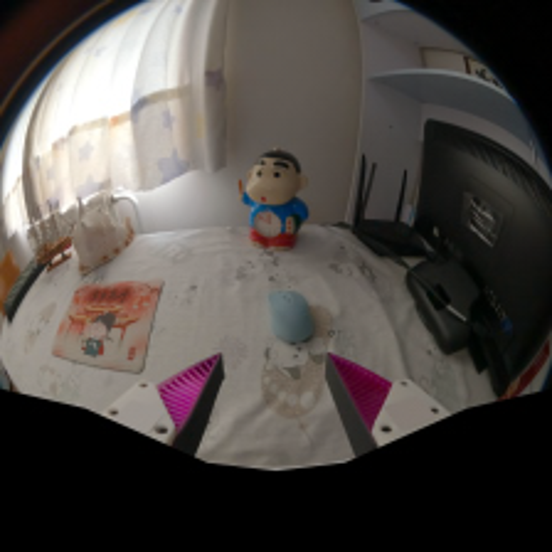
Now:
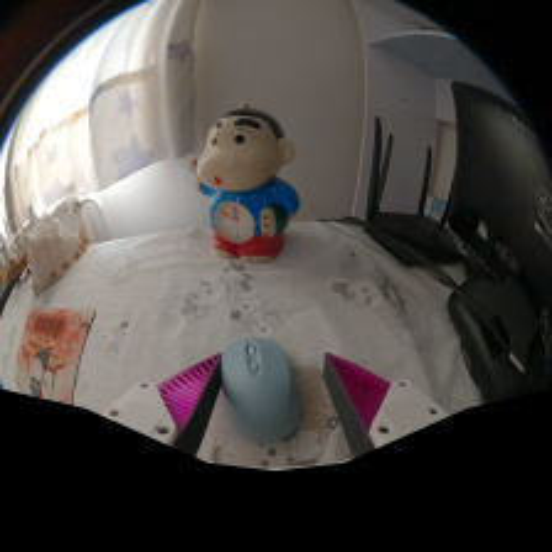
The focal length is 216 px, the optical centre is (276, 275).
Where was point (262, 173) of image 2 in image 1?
[288, 195]
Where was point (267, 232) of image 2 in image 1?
[289, 231]
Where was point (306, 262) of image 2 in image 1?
[312, 251]
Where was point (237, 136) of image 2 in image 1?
[275, 173]
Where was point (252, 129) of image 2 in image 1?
[284, 168]
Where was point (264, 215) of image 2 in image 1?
[288, 221]
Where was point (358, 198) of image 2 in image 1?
[350, 207]
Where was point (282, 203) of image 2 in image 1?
[298, 213]
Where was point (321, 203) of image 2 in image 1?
[321, 210]
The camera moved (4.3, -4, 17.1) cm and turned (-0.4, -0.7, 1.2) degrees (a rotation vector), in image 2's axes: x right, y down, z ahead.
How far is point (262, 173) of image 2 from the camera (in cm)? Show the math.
Match in image 1: (288, 195)
Lens distortion: too large to triangulate
Estimated depth ≈ 22.8 cm
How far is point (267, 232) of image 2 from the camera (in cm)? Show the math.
Match in image 1: (289, 231)
Lens distortion: small
With the camera's turn undone = (289, 231) rotated by (0.4, 0.7, -1.2) degrees = (291, 229)
Disparity in x = 291 - 267 = 24 px
Pixels from centre = 291 - 276 = 15 px
Depth = (focal length * move right - pixels from centre * move ahead) / disparity = (216 * 4.3 - 15 * 17.1) / 24 = (928.8 - 256.5) / 24 = 672.3 / 24 = 28.0 cm
